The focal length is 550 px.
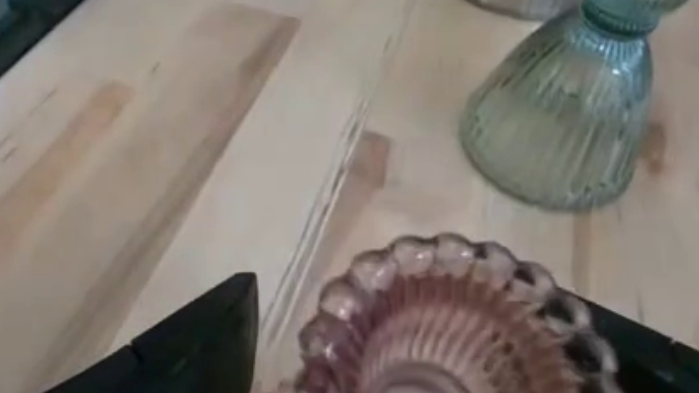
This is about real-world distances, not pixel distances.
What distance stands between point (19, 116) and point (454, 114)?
0.173 metres

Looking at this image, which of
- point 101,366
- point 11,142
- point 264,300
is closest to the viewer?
point 101,366

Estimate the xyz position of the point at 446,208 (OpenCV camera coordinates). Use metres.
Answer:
(0.035, 0.004, 0.201)

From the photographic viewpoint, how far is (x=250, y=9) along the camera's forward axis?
0.263m

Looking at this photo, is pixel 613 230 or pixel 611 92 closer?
pixel 611 92

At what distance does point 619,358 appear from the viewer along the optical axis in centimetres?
7.2

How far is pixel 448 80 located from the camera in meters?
0.245

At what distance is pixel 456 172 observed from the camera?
0.212m

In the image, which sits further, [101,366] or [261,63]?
[261,63]

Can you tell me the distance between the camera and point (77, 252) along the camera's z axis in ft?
0.582

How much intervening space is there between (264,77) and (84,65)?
2.98 inches

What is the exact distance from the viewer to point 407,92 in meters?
0.237

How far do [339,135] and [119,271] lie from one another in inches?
3.77

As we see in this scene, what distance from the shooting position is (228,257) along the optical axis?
18.2cm

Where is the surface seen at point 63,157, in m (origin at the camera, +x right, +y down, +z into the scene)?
(-0.105, -0.014, 0.198)

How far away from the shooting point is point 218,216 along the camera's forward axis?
0.627 feet
